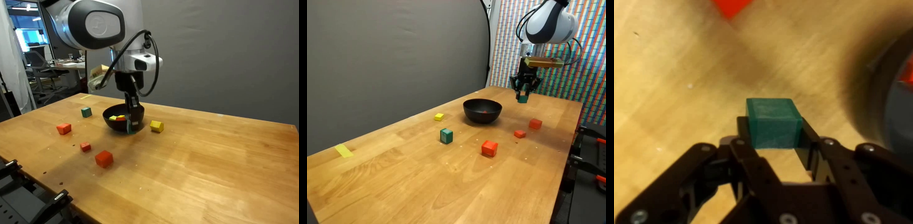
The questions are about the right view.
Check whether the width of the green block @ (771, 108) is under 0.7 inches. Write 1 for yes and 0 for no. 0
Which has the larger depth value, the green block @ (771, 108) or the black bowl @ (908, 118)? black bowl
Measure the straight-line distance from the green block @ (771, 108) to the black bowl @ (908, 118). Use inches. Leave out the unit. 7.8
